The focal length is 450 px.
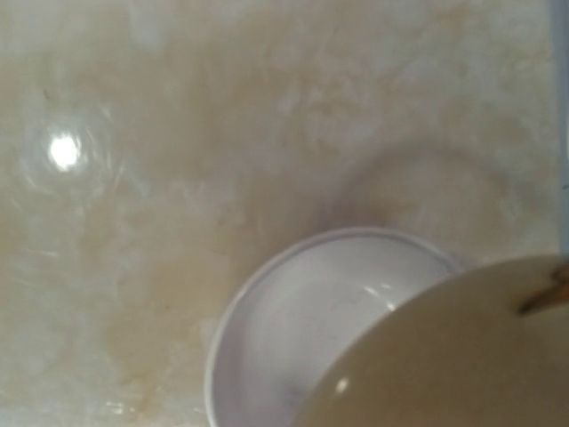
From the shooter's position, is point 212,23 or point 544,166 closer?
point 212,23

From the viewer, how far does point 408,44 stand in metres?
0.212

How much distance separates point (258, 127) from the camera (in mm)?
199

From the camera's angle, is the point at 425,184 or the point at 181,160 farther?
the point at 425,184

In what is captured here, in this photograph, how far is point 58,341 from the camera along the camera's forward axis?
0.184 metres

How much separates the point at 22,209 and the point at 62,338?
0.059 metres

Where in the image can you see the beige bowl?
[444,356]

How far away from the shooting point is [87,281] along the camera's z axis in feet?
0.611

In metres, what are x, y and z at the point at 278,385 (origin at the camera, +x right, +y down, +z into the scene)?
(-0.001, 0.078, 0.198)

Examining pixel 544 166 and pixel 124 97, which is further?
pixel 544 166

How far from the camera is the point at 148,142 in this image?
19.0 cm

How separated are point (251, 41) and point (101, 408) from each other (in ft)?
0.590

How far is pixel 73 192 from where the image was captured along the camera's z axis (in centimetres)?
18.4

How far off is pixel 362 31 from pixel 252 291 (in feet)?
0.435

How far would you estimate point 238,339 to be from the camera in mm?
195

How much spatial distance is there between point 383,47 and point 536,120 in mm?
97

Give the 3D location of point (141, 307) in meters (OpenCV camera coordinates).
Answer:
(-0.060, 0.041, 0.191)

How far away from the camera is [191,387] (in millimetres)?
195
